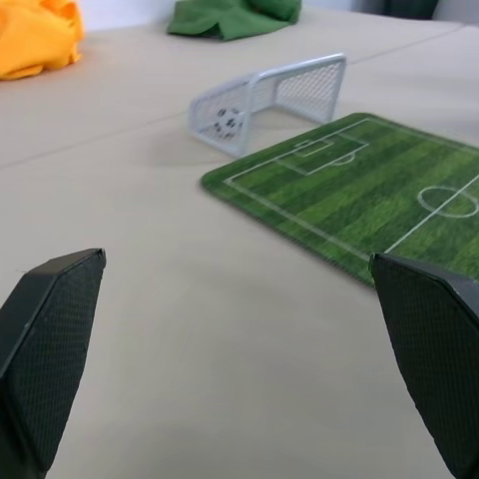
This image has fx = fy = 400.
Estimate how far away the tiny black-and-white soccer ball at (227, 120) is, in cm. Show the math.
True size ≈ 2.4 cm
Edges: (226, 139), (229, 108)
Size in the image = √((229 − 226)² + (139 − 108)²) = 31 px
Depth = focal length × true size / size in the image = 400 × 2.4 / 31 = 31.0 cm
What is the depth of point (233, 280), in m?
0.184
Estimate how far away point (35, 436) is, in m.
0.064
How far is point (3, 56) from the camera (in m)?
0.438
